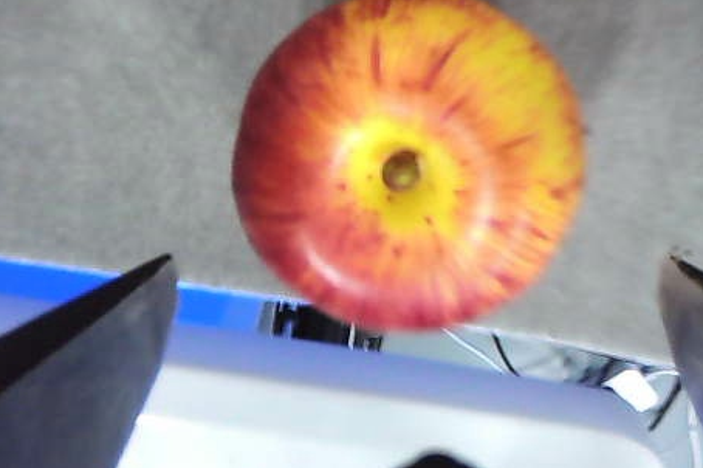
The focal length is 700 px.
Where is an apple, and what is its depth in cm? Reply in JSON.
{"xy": [409, 155], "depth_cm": 13.0}
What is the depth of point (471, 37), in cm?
12.9
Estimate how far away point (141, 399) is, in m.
0.10
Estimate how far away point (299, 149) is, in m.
0.13
